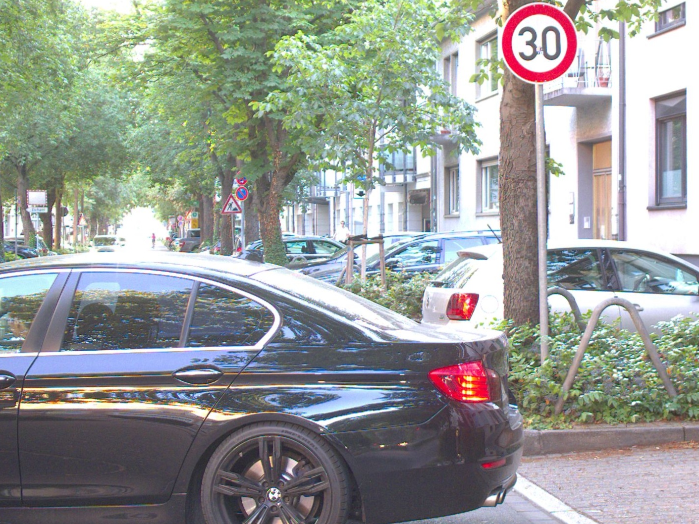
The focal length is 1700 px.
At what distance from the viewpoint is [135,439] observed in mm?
7732

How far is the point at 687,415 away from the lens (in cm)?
1218

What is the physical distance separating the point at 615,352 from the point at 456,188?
38944 millimetres

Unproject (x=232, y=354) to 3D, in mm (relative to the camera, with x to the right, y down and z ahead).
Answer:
(-648, 506, 9367)

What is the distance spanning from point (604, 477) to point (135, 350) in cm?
413

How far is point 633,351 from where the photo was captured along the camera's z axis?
1371cm

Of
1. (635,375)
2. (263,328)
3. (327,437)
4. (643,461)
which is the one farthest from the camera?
(635,375)

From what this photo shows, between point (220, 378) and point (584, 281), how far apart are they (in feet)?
26.4

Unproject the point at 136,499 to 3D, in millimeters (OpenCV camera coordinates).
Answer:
(-971, 1077, 7755)

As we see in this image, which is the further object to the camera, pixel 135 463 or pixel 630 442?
pixel 630 442

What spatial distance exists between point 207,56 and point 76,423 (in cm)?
3484

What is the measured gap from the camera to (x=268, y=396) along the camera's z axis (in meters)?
7.68

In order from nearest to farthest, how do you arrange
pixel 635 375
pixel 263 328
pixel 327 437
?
1. pixel 327 437
2. pixel 263 328
3. pixel 635 375

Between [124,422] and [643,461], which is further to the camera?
[643,461]

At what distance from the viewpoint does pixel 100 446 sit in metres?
7.79

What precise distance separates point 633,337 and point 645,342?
117mm

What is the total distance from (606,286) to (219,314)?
26.1 ft

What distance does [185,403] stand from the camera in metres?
7.72

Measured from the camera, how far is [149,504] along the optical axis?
25.3 feet

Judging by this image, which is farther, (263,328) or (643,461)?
(643,461)

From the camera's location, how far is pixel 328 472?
7.65 m

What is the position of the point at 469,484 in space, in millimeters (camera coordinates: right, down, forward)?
(542, 998, 7667)

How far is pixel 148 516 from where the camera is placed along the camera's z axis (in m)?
7.74
